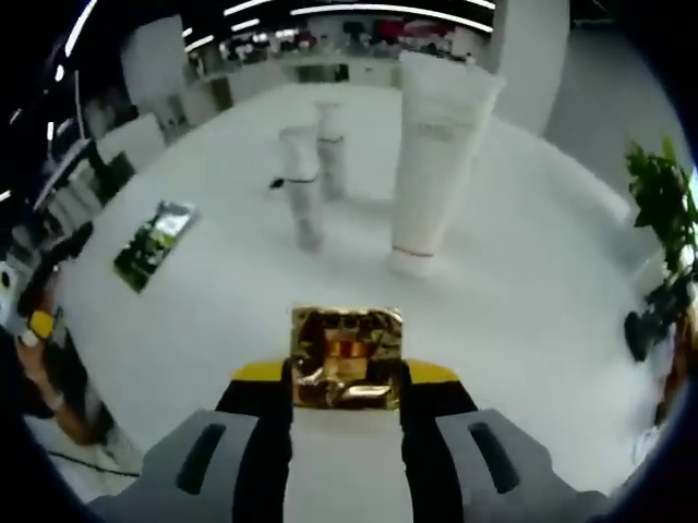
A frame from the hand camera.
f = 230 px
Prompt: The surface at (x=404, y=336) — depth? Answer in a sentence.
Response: From the viewpoint of this photo, the surface at (x=404, y=336) is 8 inches away.

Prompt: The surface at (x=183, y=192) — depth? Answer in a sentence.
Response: From the viewpoint of this photo, the surface at (x=183, y=192) is 13 inches away.

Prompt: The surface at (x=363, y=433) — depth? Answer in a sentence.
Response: From the viewpoint of this photo, the surface at (x=363, y=433) is 6 inches away.

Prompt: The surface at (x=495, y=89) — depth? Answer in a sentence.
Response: From the viewpoint of this photo, the surface at (x=495, y=89) is 3 inches away.

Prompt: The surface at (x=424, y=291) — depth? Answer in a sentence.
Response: From the viewpoint of this photo, the surface at (x=424, y=291) is 9 inches away.

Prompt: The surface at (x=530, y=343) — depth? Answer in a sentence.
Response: From the viewpoint of this photo, the surface at (x=530, y=343) is 7 inches away.

